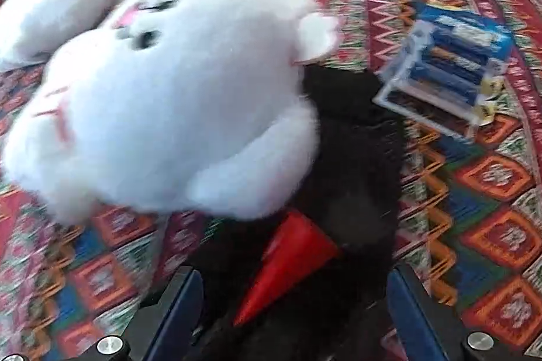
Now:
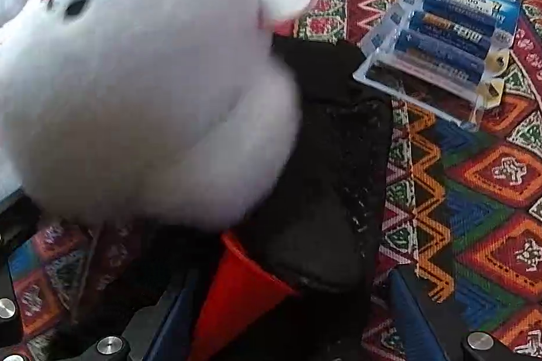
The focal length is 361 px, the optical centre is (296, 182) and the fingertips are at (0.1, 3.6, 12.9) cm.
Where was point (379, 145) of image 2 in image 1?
[397, 153]
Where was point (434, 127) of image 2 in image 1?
[438, 140]
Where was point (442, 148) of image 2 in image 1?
[445, 156]
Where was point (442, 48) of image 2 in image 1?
[446, 77]
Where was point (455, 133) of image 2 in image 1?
[455, 145]
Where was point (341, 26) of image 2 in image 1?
[363, 56]
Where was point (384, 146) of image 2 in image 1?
[398, 155]
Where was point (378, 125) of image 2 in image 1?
[394, 139]
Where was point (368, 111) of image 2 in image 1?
[387, 128]
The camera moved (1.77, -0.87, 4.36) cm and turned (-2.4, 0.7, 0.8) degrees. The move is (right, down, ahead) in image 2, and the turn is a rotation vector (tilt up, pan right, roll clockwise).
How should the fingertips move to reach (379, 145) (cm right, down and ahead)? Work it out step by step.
Match in image 1: (397, 153)
Lens distortion: too large to triangulate
Estimated depth ≈ 14.7 cm
Right of the camera ≈ 3.5 cm
Down from the camera ≈ -1.6 cm
From the fingertips = (right, down, depth) − fingertips = (3.5, -1.6, 14.7) − (0.1, 3.6, 12.9) = (3.4, -5.2, 1.8) cm
Would the fingertips close on that exact spot? no
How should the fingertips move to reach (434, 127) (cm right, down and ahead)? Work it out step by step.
Match in image 1: (438, 140)
Lens distortion: small
Without the rotation = (438, 140) rotated by (2.4, -0.7, -0.8) degrees = (433, 123)
Disparity in y = 123 − 127 = -4 px, too small to triangulate
Estimated depth ≈ 15.9 cm
Right of the camera ≈ 6.5 cm
Down from the camera ≈ -2.6 cm
From the fingertips = (right, down, depth) − fingertips = (6.5, -2.6, 15.9) − (0.1, 3.6, 12.9) = (6.4, -6.2, 3.0) cm
Would the fingertips close on that exact spot? no
